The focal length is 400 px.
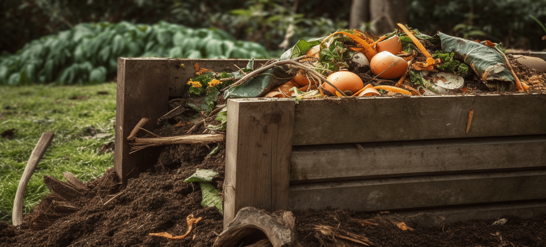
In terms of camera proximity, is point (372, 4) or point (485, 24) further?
point (485, 24)

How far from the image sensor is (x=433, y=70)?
2.26 m

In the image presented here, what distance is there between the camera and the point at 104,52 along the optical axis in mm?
7316

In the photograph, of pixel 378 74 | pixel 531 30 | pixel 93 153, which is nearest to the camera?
pixel 378 74

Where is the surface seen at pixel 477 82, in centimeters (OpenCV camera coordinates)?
(115, -23, 224)

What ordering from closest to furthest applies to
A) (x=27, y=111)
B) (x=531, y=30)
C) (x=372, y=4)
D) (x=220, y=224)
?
(x=220, y=224) → (x=27, y=111) → (x=372, y=4) → (x=531, y=30)

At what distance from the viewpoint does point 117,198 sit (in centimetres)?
207

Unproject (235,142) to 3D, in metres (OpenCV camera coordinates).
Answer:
(-0.15, 0.07, 1.57)

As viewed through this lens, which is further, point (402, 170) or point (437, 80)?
point (437, 80)

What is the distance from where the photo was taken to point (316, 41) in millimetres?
2326

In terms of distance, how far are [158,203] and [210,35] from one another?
5597mm

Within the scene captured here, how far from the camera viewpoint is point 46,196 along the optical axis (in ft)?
7.33

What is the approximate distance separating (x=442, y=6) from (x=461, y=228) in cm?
807

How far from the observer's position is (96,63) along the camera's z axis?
25.0 feet

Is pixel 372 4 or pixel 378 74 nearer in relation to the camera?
pixel 378 74

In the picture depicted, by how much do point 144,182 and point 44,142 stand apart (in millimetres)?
869

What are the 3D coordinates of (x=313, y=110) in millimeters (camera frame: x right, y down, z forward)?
(168, -54, 1659)

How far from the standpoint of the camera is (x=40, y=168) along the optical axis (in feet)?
10.4

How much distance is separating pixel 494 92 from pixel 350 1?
816 centimetres

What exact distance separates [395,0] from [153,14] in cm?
589

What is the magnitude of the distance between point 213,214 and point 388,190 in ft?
2.64

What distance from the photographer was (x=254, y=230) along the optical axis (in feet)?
5.31

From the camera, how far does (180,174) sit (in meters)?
2.01
